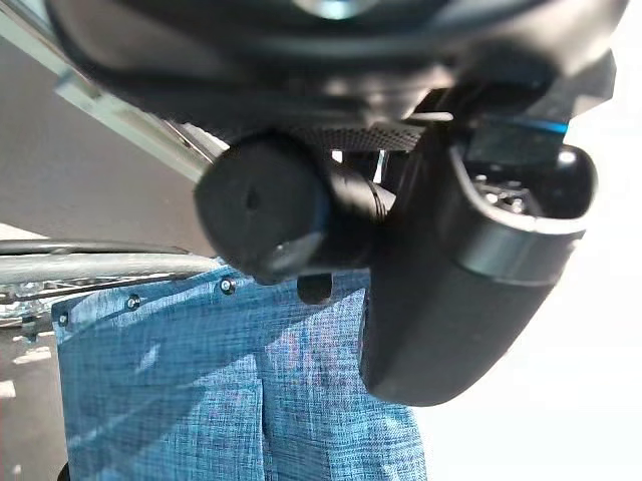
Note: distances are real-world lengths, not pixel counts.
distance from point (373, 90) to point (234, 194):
3 centimetres
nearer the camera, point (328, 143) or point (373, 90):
point (373, 90)
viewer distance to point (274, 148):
6 centimetres
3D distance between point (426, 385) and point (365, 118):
6 centimetres
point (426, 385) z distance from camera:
7 centimetres
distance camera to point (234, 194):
6 centimetres
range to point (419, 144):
6 centimetres
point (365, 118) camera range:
6 centimetres
